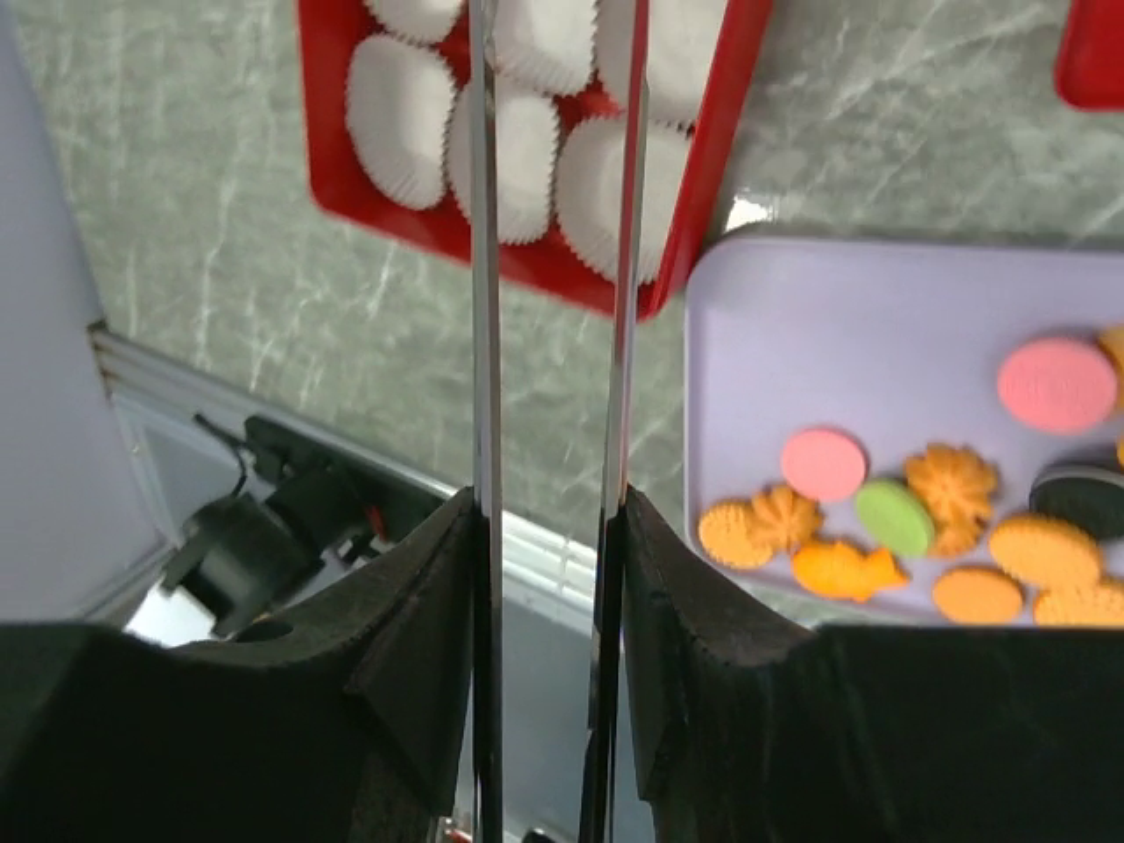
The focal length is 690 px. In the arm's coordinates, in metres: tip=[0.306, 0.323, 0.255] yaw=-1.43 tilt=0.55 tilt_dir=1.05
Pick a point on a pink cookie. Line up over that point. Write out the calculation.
Pink cookie: at (1059, 385)
Where the gripper would land: (782, 227)
Gap right in the image ~ 0.129 m
Gap up in the image ~ -0.049 m
Image right, in the arm's axes = (cos(yaw), sin(yaw)) = (cos(-1.43), sin(-1.43)) = (0.140, -0.990)
Image up, in the arm's axes = (-sin(yaw), cos(yaw)) = (0.990, 0.140)
Move = gap right * image right + gap up * image up = 0.129 * (0.140, -0.990) + (-0.049) * (0.990, 0.140) = (-0.030, -0.135) m
Goal = tip + move = (0.306, 0.323) + (-0.030, -0.135) = (0.276, 0.188) m
Distance to move = sqrt((-0.030)**2 + (-0.135)**2) = 0.138 m
Lined up to begin with (within 0.02 m)? 0.138 >= 0.02, so no
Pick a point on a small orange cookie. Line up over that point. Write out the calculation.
Small orange cookie: at (973, 592)
Where the gripper would land: (782, 227)
Gap right in the image ~ 0.131 m
Gap up in the image ~ -0.180 m
Image right, in the arm's axes = (cos(yaw), sin(yaw)) = (cos(-1.43), sin(-1.43)) = (0.140, -0.990)
Image up, in the arm's axes = (-sin(yaw), cos(yaw)) = (0.990, 0.140)
Move = gap right * image right + gap up * image up = 0.131 * (0.140, -0.990) + (-0.180) * (0.990, 0.140) = (-0.160, -0.155) m
Goal = tip + move = (0.306, 0.323) + (-0.160, -0.155) = (0.146, 0.168) m
Distance to move = sqrt((-0.160)**2 + (-0.155)**2) = 0.223 m
Lined up to begin with (within 0.02 m)? 0.223 >= 0.02, so no
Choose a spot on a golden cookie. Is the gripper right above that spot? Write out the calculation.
Golden cookie: at (1044, 552)
Where the gripper would land: (782, 227)
Gap right in the image ~ 0.150 m
Gap up in the image ~ -0.133 m
Image right, in the arm's axes = (cos(yaw), sin(yaw)) = (cos(-1.43), sin(-1.43)) = (0.140, -0.990)
Image up, in the arm's axes = (-sin(yaw), cos(yaw)) = (0.990, 0.140)
Move = gap right * image right + gap up * image up = 0.150 * (0.140, -0.990) + (-0.133) * (0.990, 0.140) = (-0.111, -0.167) m
Goal = tip + move = (0.306, 0.323) + (-0.111, -0.167) = (0.195, 0.156) m
Distance to move = sqrt((-0.111)**2 + (-0.167)**2) = 0.201 m
Lined up (within 0.02 m)? 0.201 >= 0.02, so no
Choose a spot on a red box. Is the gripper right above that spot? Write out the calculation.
Red box: at (334, 25)
Where the gripper would land: (782, 227)
Gap right in the image ~ -0.216 m
Gap up in the image ~ 0.084 m
Image right, in the arm's axes = (cos(yaw), sin(yaw)) = (cos(-1.43), sin(-1.43)) = (0.140, -0.990)
Image up, in the arm's axes = (-sin(yaw), cos(yaw)) = (0.990, 0.140)
Move = gap right * image right + gap up * image up = -0.216 * (0.140, -0.990) + 0.084 * (0.990, 0.140) = (0.053, 0.226) m
Goal = tip + move = (0.306, 0.323) + (0.053, 0.226) = (0.359, 0.549) m
Distance to move = sqrt(0.053**2 + 0.226**2) = 0.232 m
Lined up (within 0.02 m)? 0.232 >= 0.02, so no
